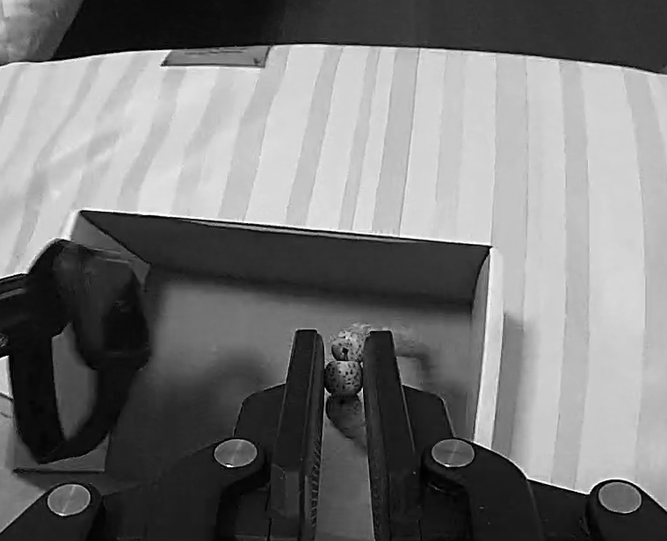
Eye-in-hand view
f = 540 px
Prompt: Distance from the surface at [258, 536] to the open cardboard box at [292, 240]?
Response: Around 15cm.

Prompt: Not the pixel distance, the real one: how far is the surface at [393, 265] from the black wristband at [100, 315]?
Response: About 11cm, straight-line.

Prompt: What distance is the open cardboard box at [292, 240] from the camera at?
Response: The depth is 21cm.

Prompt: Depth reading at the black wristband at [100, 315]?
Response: Close to 16cm.

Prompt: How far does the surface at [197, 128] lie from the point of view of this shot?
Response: I'd say 31cm.

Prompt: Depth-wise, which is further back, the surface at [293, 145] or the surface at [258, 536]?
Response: The surface at [293, 145] lies farther out.

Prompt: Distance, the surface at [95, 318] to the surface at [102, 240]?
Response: 8cm

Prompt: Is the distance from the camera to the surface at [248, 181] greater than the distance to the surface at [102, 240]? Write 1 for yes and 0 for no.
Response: 1

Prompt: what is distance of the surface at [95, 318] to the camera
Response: Approximately 16cm.

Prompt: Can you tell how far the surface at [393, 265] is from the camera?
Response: It's 21cm away.

